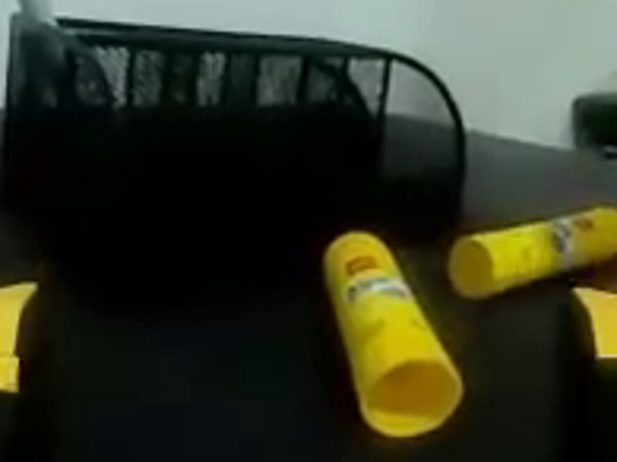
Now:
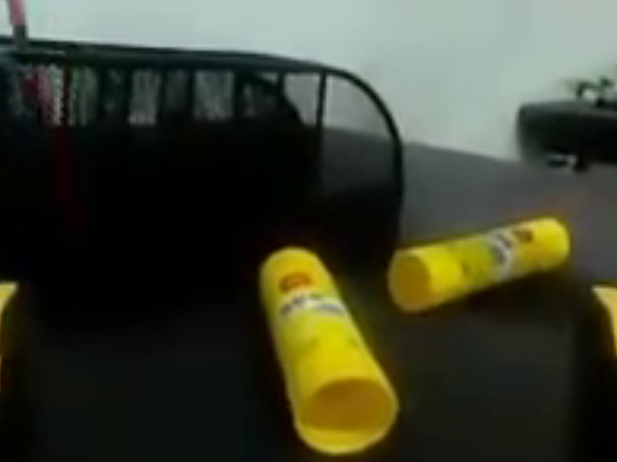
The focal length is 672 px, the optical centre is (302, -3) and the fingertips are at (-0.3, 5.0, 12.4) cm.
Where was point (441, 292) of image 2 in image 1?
[504, 279]
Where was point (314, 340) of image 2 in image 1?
[381, 322]
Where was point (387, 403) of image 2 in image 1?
[452, 386]
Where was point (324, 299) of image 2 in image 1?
[390, 282]
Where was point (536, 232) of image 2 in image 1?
[596, 221]
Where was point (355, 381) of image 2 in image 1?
[421, 364]
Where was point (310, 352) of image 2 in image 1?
[377, 335]
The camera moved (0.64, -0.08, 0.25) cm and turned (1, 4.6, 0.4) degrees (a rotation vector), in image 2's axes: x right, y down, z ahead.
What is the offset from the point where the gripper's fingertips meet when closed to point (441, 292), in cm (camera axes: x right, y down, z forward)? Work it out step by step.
Same point in image 1: (504, 279)
Lens distortion: too large to triangulate
Depth by eye ≈ 27.4 cm
Right of the camera ≈ 6.2 cm
Down from the camera ≈ 13.1 cm
From the fingertips = (right, down, depth) - fingertips = (6.2, 13.1, 27.4) - (-0.3, 5.0, 12.4) = (6.5, 8.1, 15.0) cm
Between the fingers? no
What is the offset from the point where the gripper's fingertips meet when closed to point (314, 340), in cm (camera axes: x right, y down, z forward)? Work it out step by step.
Same point in image 1: (381, 322)
Lens distortion: too large to triangulate
Depth by eye ≈ 19.1 cm
Right of the camera ≈ 0.4 cm
Down from the camera ≈ 10.7 cm
From the fingertips = (right, down, depth) - fingertips = (0.4, 10.7, 19.1) - (-0.3, 5.0, 12.4) = (0.7, 5.7, 6.7) cm
Between the fingers? no
